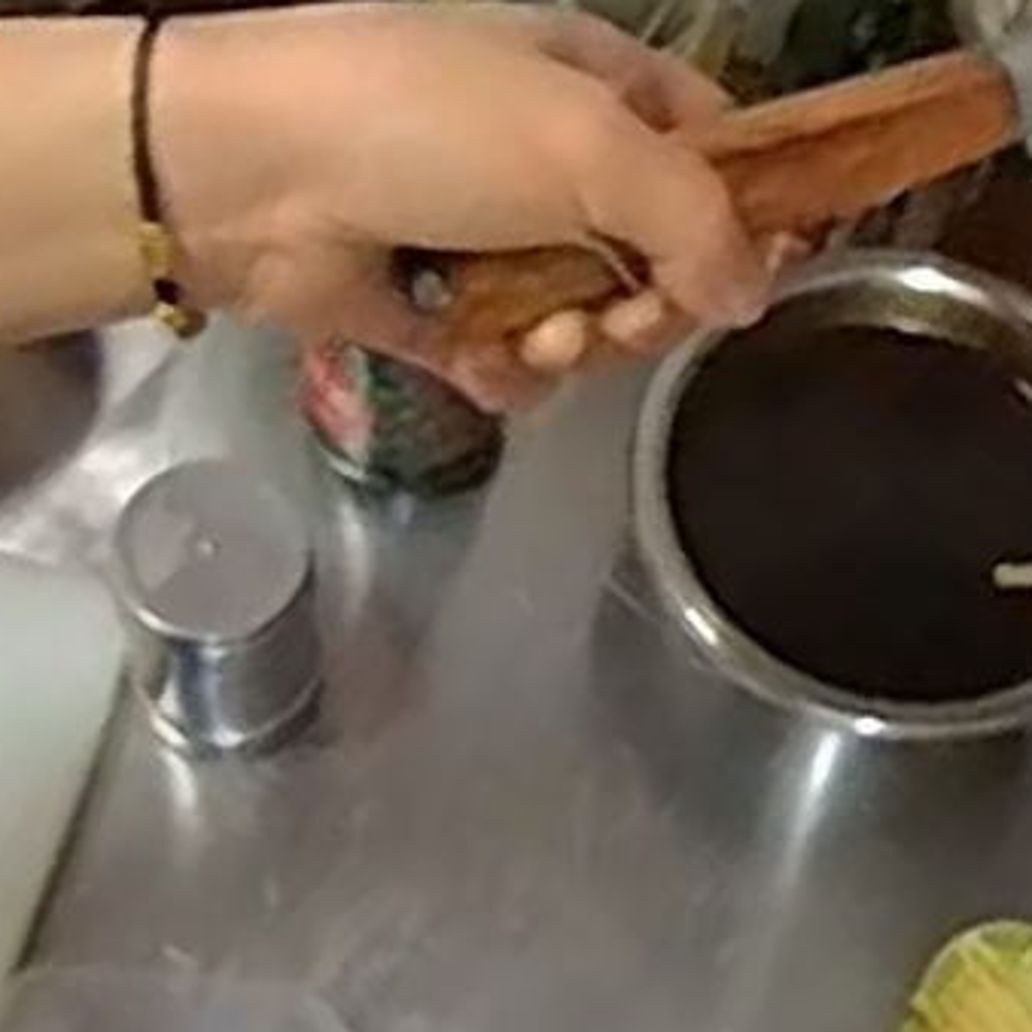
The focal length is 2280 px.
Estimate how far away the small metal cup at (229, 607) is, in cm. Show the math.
Edges: (216, 457), (216, 756)
Physical size ≈ 9.8 cm
Size in pixels = 756 - 457 = 299 px
Distance = focal length * physical size / size in pixels = 2280 * 9.8 / 299 = 74.7 cm
